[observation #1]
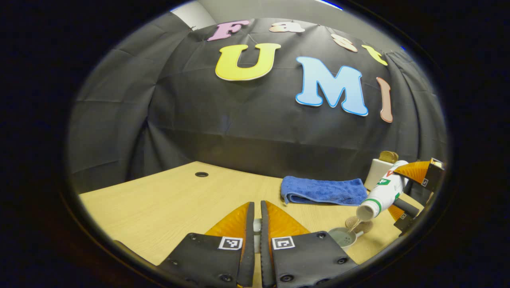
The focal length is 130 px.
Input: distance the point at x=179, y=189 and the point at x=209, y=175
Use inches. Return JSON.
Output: {"answer_in": 8.2}
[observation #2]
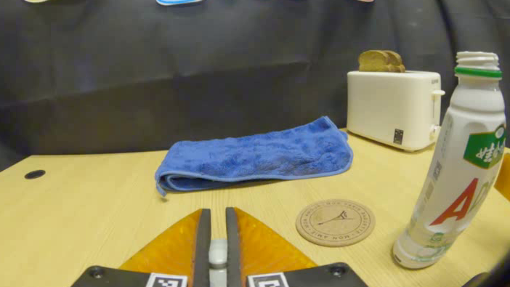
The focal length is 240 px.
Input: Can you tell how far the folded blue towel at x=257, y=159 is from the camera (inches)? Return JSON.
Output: {"answer_in": 16.3}
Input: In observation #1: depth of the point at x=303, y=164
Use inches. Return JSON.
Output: {"answer_in": 23.5}
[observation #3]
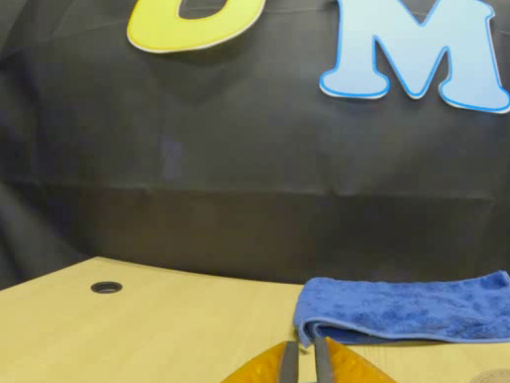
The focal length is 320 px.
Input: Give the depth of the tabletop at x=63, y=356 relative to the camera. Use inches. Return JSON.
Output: {"answer_in": 11.0}
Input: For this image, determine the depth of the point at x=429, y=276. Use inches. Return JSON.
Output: {"answer_in": 21.9}
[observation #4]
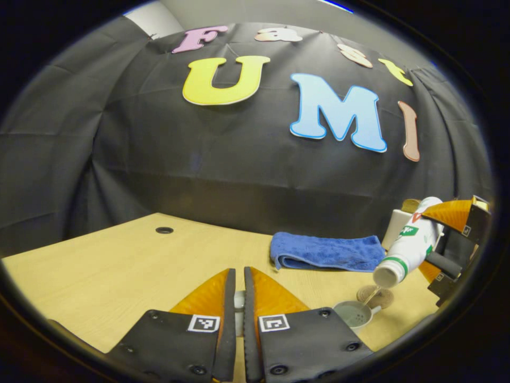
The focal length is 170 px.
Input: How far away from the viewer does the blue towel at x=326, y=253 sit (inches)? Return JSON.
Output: {"answer_in": 16.4}
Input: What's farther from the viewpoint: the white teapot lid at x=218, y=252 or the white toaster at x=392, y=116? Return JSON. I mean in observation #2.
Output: {"answer": "white toaster"}
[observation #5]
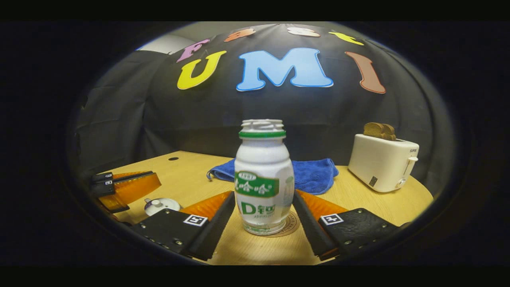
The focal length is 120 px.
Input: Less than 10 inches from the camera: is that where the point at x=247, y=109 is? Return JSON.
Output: {"answer": false}
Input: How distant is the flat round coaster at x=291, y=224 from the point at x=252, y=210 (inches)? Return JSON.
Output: {"answer_in": 3.9}
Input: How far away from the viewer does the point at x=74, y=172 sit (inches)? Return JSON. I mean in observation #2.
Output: {"answer_in": 17.2}
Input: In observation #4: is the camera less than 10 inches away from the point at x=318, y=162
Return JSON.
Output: {"answer": false}
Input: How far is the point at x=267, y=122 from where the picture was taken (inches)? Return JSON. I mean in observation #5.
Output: {"answer_in": 4.0}
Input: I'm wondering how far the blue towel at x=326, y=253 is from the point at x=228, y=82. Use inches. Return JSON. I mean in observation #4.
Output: {"answer_in": 31.2}
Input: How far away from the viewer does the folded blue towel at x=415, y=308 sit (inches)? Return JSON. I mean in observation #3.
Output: {"answer_in": 15.7}
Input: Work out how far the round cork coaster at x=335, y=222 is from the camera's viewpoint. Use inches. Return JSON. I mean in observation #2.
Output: {"answer_in": 10.2}
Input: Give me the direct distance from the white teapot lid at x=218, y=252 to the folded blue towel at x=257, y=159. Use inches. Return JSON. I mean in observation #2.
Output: {"answer_in": 12.6}
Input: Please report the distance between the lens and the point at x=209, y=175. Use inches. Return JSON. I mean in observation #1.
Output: {"answer_in": 22.0}
